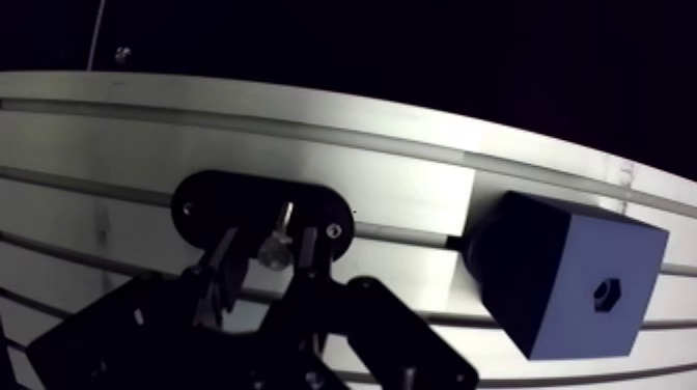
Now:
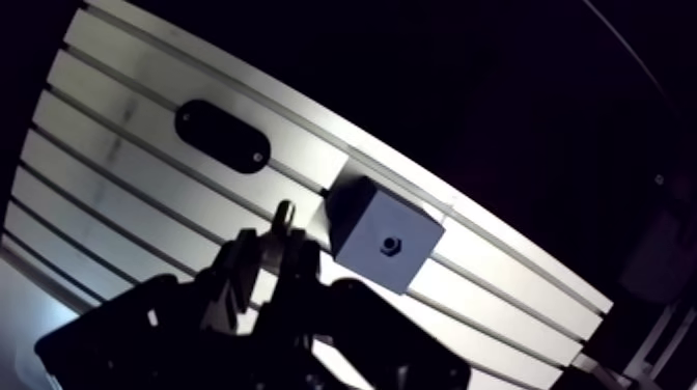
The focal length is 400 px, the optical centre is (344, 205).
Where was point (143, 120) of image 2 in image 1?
[127, 236]
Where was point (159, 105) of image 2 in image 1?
[141, 204]
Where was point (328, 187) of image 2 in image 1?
[460, 232]
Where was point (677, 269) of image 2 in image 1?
out of view
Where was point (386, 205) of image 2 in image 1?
[588, 235]
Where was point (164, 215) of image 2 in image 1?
hidden
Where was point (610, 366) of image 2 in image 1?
out of view
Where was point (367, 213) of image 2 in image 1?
[564, 260]
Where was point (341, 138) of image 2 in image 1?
[451, 145]
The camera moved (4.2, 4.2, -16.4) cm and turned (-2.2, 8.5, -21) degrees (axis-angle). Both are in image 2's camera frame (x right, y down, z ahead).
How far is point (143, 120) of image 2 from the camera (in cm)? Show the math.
Match in image 1: (127, 236)
Lens distortion: too large to triangulate
Depth ≈ 36.4 cm
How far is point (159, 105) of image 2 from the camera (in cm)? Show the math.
Match in image 1: (141, 204)
Lens distortion: too large to triangulate
Depth ≈ 36.2 cm
